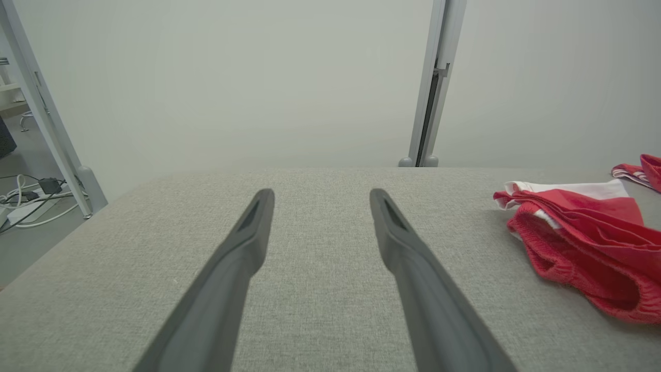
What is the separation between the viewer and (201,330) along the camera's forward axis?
56 mm

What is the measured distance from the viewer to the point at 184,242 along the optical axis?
0.272 m

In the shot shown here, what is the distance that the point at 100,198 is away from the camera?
2.838ft

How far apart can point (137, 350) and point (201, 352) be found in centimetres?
18.3

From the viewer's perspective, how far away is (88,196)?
852 mm

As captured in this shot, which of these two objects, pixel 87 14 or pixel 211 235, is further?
pixel 87 14

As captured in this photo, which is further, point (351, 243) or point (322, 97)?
point (322, 97)

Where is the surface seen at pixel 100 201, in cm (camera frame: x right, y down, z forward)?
(-81.7, 1.6, 86.8)

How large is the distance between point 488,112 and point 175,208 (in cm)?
81.7

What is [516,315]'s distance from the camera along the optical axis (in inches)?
7.68

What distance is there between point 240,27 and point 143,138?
17.80 inches

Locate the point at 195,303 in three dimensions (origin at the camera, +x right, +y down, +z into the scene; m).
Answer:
(-0.033, 0.026, 0.060)

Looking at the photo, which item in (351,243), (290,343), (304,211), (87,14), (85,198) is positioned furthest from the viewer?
(85,198)

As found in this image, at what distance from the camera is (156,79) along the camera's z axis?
67.3cm

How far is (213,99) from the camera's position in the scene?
0.700m

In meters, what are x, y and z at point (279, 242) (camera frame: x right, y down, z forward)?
(-0.055, 0.049, 0.270)

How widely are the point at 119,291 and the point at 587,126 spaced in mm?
1139

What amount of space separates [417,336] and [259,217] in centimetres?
5.9

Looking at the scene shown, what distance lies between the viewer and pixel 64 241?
28.8 cm

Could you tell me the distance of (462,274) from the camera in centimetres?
22.9

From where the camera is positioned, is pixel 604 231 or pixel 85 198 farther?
pixel 85 198

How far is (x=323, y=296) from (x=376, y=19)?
0.657 m

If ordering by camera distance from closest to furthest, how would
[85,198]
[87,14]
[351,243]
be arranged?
[351,243] < [87,14] < [85,198]
